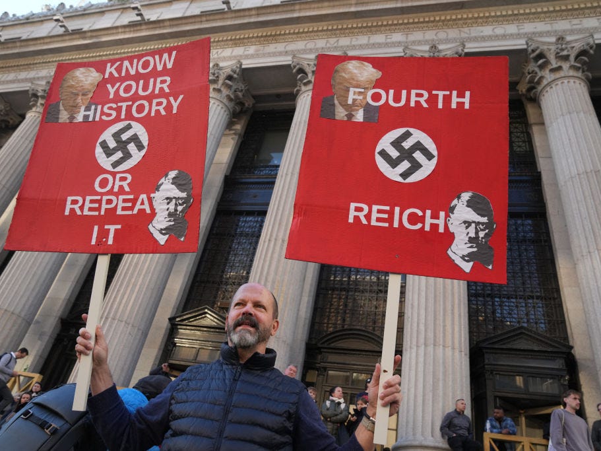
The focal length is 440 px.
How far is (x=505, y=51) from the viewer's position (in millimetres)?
15025

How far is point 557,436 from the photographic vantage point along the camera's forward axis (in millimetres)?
6865

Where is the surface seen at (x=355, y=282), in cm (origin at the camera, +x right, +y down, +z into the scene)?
(181, 188, 1466)

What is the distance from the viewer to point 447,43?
15.4 meters

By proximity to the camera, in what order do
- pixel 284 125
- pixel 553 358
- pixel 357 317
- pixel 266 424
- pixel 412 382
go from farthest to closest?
1. pixel 284 125
2. pixel 357 317
3. pixel 553 358
4. pixel 412 382
5. pixel 266 424

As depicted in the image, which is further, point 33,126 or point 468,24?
point 33,126

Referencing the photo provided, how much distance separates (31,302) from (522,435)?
15.2 metres

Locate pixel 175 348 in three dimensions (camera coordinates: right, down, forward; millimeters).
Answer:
(-4043, 3958, 14221)

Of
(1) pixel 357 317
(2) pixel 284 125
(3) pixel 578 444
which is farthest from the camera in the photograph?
(2) pixel 284 125

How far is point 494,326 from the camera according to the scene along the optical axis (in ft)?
42.1

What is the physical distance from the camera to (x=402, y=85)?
4747mm

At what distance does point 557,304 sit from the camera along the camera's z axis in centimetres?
1290

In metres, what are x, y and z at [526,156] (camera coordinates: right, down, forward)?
(8.14, -2.47, 16.05)

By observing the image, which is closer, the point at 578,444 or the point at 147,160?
the point at 147,160

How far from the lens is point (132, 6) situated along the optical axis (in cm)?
1990

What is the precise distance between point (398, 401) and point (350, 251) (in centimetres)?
169

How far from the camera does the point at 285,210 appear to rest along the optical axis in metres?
13.2

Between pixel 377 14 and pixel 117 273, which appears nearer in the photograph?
pixel 117 273

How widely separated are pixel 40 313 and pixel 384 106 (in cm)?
1649

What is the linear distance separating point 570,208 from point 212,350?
36.1 feet

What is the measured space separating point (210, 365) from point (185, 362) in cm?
1199

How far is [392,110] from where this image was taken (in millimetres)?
4667

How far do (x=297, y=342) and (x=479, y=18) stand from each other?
1279cm
